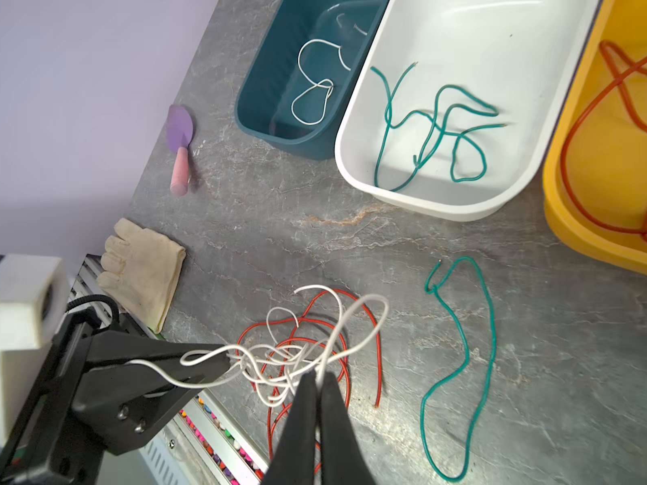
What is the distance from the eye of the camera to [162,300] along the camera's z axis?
0.429m

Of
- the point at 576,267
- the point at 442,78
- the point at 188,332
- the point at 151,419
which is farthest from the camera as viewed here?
the point at 188,332

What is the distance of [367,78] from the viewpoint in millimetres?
271

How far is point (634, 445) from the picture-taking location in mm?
187

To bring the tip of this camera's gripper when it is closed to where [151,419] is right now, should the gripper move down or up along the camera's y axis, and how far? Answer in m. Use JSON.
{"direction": "down", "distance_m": 0.064}

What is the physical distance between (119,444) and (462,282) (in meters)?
0.280

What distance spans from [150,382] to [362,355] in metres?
0.185

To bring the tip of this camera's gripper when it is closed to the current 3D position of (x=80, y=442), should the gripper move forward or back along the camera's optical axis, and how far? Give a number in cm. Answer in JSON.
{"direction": "forward", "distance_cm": 5.2}

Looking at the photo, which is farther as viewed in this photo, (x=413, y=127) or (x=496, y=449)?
(x=413, y=127)

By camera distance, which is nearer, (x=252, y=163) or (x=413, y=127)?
(x=413, y=127)

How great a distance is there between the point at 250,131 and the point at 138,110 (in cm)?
42.1

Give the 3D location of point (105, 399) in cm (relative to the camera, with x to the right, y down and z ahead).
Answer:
(-12.2, 8.2, 15.1)

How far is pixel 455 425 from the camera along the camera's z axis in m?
0.233

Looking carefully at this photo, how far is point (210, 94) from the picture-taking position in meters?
0.503

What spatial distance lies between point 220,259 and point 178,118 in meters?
0.307

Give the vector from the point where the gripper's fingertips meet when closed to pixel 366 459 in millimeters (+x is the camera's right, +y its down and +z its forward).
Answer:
(42, 139, 162)

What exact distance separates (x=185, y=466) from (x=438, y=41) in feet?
1.869

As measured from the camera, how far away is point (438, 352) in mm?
248

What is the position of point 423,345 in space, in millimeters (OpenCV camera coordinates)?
(92, 88, 255)

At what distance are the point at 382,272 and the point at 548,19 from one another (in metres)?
0.273

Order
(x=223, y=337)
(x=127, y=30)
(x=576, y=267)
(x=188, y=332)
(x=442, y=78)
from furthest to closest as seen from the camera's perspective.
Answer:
(x=127, y=30), (x=188, y=332), (x=223, y=337), (x=442, y=78), (x=576, y=267)

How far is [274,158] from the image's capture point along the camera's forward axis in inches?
15.44

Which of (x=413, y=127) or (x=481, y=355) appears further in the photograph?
(x=413, y=127)

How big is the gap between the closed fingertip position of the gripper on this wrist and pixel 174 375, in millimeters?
123

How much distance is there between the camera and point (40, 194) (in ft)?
1.620

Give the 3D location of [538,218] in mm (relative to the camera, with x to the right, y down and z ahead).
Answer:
(181, -19, 234)

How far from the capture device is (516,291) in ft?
0.759
